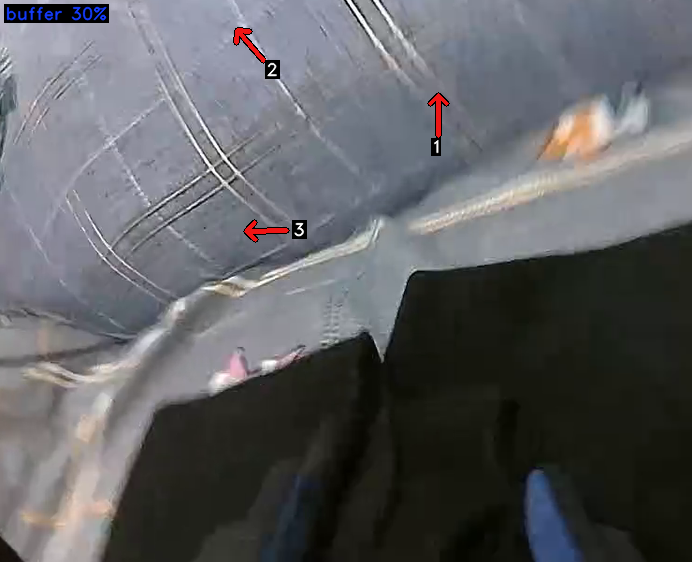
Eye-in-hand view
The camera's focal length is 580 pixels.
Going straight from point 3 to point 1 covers 18.6 cm.
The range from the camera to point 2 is 38.2 cm.
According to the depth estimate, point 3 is 45.6 cm from the camera.
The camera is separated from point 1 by 36.3 cm.
